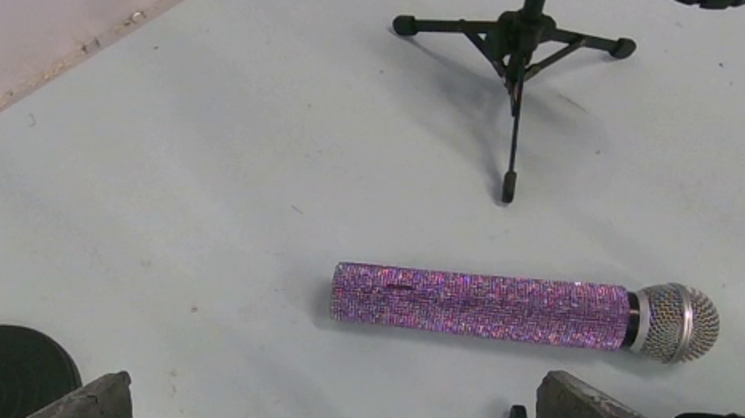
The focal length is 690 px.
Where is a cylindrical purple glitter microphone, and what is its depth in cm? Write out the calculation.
Position in the image: (653, 321)
Opposite edges: (330, 300), (719, 326)
Apparent size = √((719 - 330)² + (326 - 300)²) = 390 px
Real size ≈ 23.5 cm
Depth = focal length · real size / apparent size = 690 · 23.5 / 390 = 41.6 cm
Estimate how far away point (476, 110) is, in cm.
54.4
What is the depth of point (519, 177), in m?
0.51
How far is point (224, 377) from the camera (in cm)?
43.9
